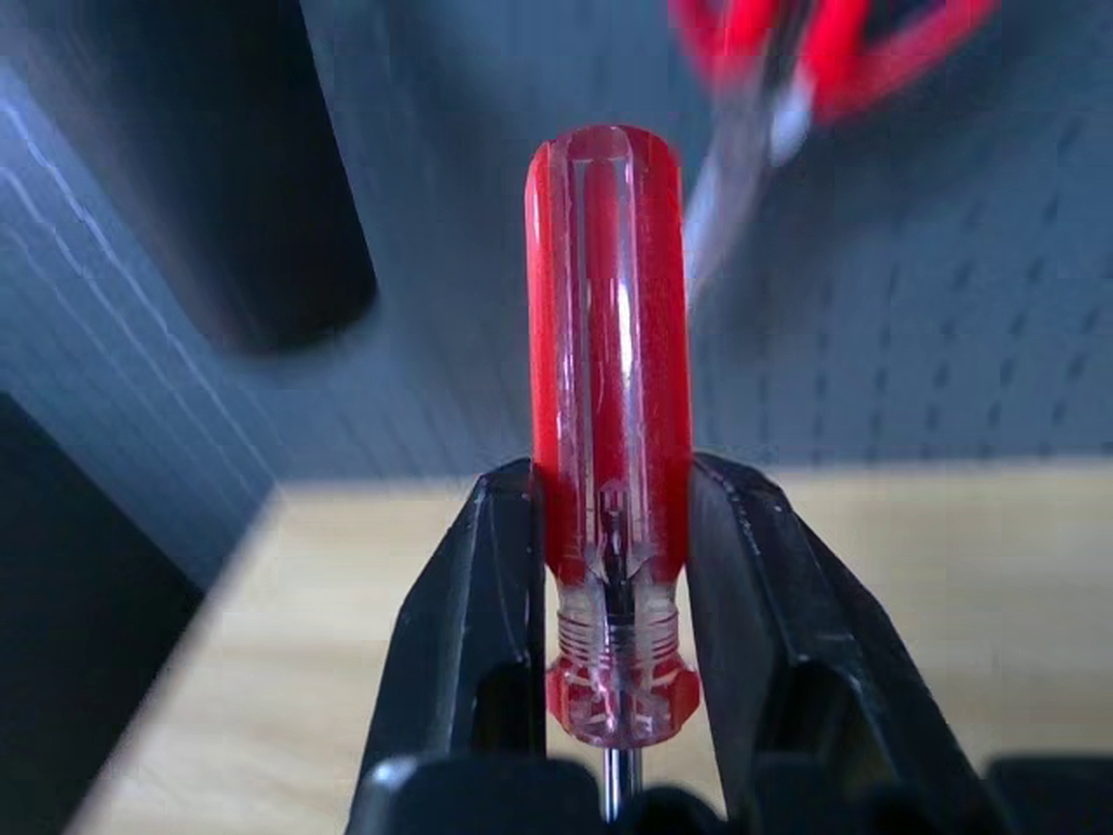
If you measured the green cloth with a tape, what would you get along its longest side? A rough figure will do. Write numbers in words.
can't see any green cloth

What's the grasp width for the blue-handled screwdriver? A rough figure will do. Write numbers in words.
no blue-handled screwdriver in view

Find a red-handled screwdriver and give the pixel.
x=607, y=434

